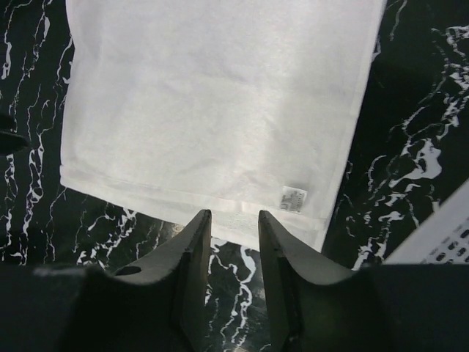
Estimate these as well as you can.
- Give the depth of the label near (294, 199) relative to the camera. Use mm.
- approx. 321 millimeters
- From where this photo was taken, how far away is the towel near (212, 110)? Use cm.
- approx. 33.5 centimeters
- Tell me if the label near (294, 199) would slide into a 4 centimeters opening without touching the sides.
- yes
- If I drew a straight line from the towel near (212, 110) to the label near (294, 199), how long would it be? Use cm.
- approx. 13.8 centimeters
